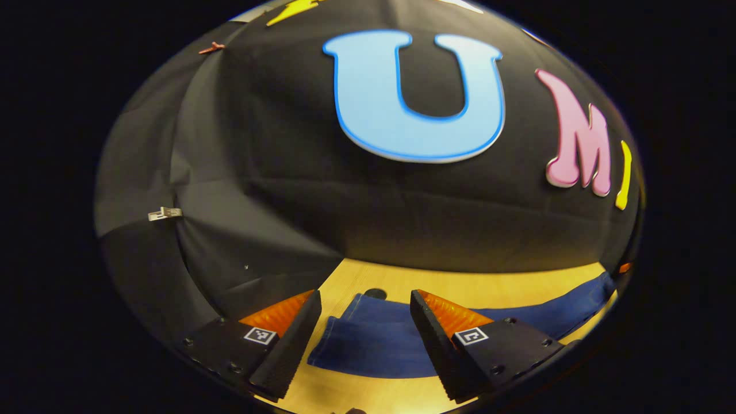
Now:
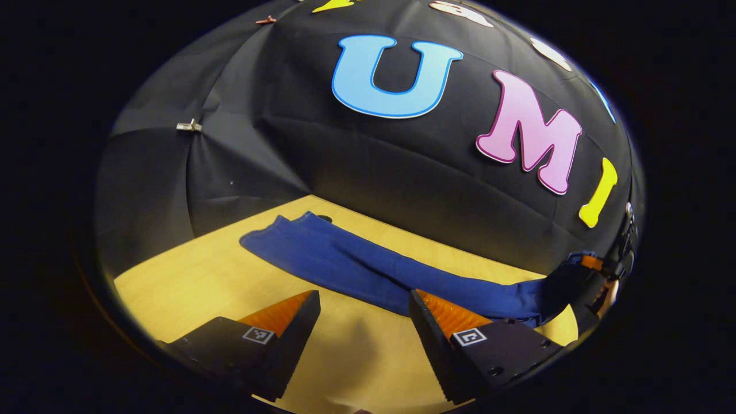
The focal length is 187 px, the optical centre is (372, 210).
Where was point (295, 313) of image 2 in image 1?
on the gripper
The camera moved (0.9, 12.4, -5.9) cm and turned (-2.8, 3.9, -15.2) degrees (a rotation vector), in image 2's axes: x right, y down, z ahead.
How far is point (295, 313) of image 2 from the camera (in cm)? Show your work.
In image 1: it moves with the camera, so can't triangulate
Estimated depth: about 10.2 cm
